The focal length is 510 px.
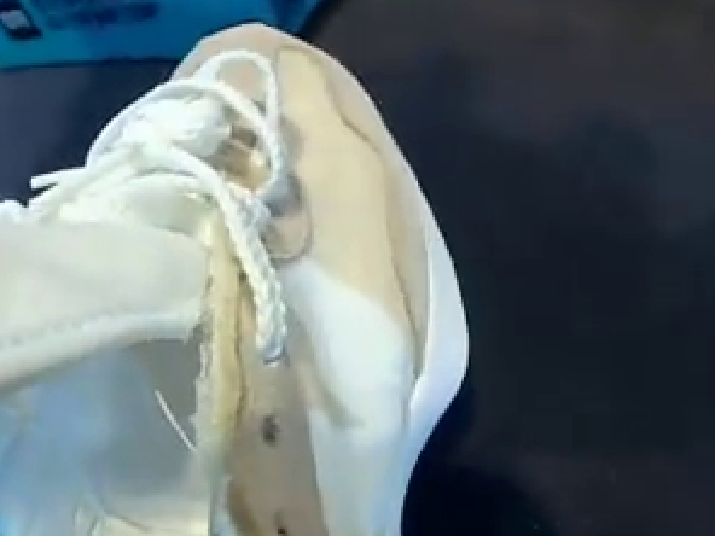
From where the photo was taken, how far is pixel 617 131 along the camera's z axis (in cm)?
29.0

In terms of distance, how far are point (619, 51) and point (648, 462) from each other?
0.965ft

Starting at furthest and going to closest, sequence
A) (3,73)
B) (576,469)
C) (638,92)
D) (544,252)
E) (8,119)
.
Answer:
(3,73) > (8,119) > (638,92) > (544,252) > (576,469)

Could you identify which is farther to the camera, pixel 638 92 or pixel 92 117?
pixel 92 117

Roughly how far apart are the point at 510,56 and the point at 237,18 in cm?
18.5

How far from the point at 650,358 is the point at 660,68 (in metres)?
0.237

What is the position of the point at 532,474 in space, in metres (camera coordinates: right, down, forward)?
(0.080, 0.089, 0.205)

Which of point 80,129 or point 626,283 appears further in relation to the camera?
point 80,129

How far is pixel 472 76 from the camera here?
0.321m

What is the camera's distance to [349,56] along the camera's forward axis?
0.342m

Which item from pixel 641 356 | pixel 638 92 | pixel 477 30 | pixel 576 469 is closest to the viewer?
pixel 576 469

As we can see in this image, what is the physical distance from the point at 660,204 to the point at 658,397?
117mm

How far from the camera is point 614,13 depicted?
13.87 inches

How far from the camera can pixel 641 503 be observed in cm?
19.1

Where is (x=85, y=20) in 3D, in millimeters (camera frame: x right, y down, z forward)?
(-214, -220, 344)

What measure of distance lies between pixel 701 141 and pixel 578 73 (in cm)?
9.6

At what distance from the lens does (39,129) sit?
0.368 metres

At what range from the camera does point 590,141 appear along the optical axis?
0.943 feet

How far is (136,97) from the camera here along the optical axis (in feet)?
1.171

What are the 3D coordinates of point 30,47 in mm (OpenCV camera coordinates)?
(-307, -239, 392)

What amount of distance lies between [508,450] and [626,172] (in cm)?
18.3

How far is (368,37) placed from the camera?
0.351 meters

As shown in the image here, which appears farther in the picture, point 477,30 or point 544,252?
point 477,30
